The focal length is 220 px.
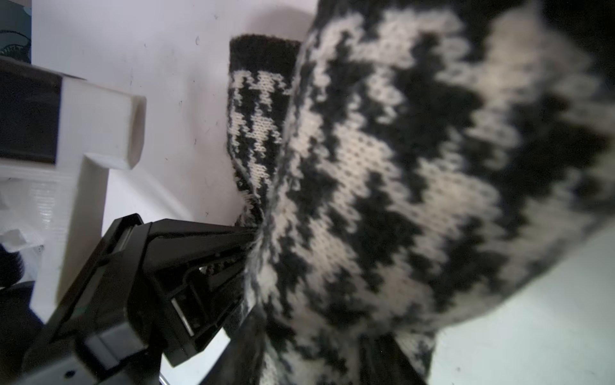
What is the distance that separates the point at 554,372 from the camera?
0.106m

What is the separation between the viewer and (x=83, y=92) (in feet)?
0.290

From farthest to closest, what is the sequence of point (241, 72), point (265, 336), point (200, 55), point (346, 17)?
point (200, 55)
point (241, 72)
point (265, 336)
point (346, 17)

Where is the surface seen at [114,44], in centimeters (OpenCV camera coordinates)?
(-17.1, -12.2, 19.2)

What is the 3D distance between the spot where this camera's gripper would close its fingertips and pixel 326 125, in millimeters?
76

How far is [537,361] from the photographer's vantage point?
10.8 cm

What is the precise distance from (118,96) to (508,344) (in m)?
0.219

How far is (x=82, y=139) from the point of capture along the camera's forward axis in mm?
90

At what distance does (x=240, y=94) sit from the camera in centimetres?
12.7

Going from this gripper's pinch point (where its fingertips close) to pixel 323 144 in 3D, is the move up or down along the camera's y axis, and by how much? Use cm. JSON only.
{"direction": "up", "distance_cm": 6.3}

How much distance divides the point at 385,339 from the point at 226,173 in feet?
0.464

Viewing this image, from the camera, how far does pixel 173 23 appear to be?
6.36 inches

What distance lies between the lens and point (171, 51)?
6.55 inches

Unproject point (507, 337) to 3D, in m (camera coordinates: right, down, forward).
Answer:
(0.105, 0.071, 0.112)

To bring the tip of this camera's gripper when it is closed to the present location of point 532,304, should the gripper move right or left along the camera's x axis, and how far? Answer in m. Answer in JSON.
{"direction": "right", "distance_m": 0.110}

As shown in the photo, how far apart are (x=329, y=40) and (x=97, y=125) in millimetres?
101

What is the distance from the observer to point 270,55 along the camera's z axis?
0.117 meters

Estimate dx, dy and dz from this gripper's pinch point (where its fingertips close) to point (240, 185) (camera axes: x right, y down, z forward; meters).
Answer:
(-0.049, -0.055, 0.064)

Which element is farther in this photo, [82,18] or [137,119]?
[82,18]

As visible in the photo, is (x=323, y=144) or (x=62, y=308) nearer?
(x=323, y=144)

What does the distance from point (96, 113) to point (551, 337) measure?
23.0 centimetres

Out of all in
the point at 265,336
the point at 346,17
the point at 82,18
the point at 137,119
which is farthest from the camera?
the point at 82,18

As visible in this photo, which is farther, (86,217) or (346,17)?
(86,217)

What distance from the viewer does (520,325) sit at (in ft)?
0.357

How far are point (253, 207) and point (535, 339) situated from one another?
16.8cm

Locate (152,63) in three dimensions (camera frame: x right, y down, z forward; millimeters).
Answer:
(-127, -98, 177)

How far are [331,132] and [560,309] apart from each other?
138 millimetres
